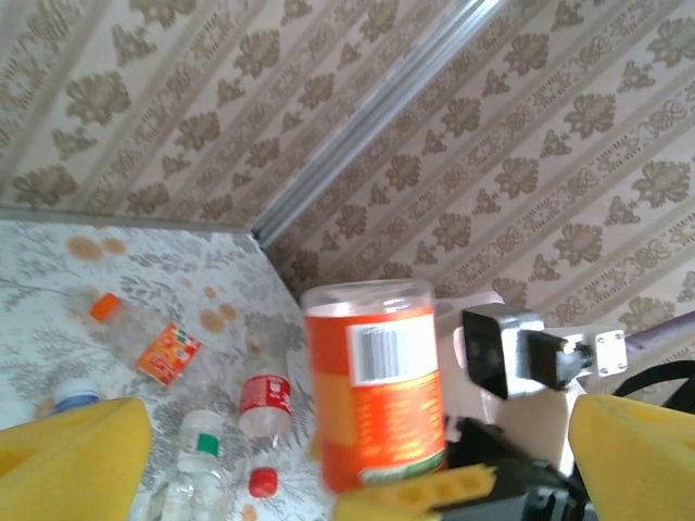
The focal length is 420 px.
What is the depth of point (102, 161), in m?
0.52
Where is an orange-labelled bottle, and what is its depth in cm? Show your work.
Position in the image: (375, 385)
Endpoints: (312, 391), (440, 380)
Size in the image = sqrt((440 - 312)^2 + (391 - 380)^2) = 128 px
Physical size: about 5.4 cm
Depth = focal length * physical size / size in the image = 420 * 5.4 / 128 = 17.7 cm
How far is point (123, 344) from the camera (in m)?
0.45
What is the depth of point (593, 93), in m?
0.63
